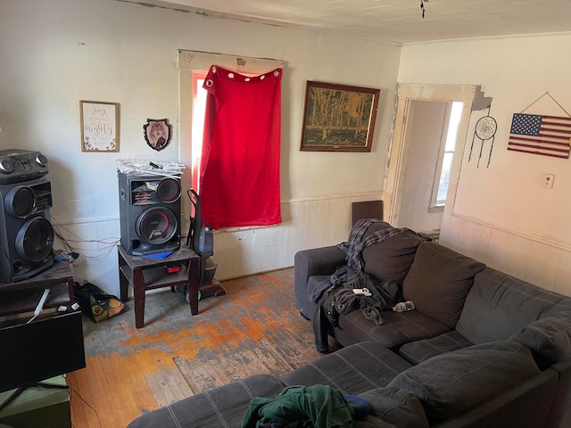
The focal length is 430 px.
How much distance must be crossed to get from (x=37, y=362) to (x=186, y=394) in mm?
913

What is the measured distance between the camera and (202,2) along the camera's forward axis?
3070 mm

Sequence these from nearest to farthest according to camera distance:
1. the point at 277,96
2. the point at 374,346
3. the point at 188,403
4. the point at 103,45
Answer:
the point at 188,403 < the point at 374,346 < the point at 103,45 < the point at 277,96

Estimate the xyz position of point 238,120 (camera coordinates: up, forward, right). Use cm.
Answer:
(83, 380, -42)

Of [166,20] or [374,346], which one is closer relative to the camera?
[374,346]

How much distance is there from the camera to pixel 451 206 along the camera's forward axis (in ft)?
13.9

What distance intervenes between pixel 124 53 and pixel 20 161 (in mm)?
1129

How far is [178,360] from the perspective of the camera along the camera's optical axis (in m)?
2.92

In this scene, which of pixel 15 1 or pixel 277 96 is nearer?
pixel 15 1

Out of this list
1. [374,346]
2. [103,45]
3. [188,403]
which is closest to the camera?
[188,403]

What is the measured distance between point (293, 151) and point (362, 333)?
2142mm

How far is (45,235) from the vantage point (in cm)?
286

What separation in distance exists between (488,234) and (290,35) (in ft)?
8.51

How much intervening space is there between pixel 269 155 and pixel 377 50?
1.67 meters

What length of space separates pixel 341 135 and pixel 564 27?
6.82 ft

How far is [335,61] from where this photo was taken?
13.9ft

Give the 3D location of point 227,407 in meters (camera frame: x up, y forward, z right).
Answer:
(-0.87, 1.90, -0.26)

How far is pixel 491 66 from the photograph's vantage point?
12.5 feet

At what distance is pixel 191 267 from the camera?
3346mm

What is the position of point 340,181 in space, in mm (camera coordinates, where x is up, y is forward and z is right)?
(358, 4680, 604)

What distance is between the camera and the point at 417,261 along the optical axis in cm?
304

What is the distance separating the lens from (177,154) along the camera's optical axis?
11.9ft

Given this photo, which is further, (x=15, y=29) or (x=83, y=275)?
(x=83, y=275)
